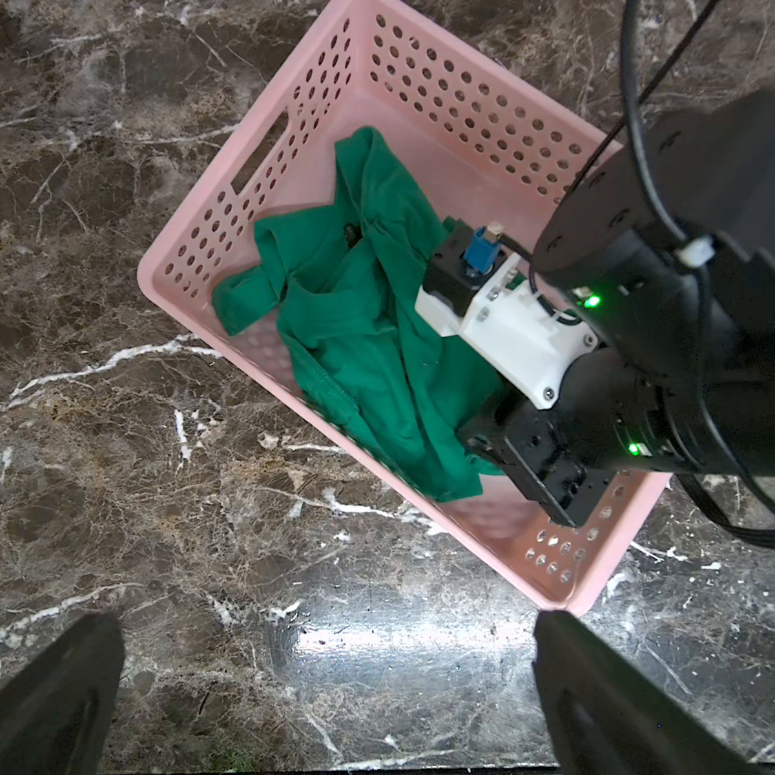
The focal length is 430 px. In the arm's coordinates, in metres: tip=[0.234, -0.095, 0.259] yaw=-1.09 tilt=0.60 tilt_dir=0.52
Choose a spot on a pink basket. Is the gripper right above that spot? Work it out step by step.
Pink basket: at (414, 88)
Spot straight below the gripper: (334, 501)
Offset right in the picture ≈ 0.066 m
Offset up in the picture ≈ 0.300 m
Picture right, in the arm's axes = (cos(yaw), sin(yaw)) = (cos(-1.09), sin(-1.09)) = (0.462, -0.887)
Picture up, in the arm's axes = (-sin(yaw), cos(yaw)) = (0.887, 0.462)
Move = offset right × picture right + offset up × picture up = 0.066 × (0.462, -0.887) + 0.300 × (0.887, 0.462) = (0.297, 0.080) m
Goal = tip + move = (0.234, -0.095) + (0.297, 0.080) = (0.531, -0.015) m
Distance to move = √(0.297² + 0.080²) = 0.308 m
Lined up (within 0.02 m)? 0.308 ≥ 0.02, so no
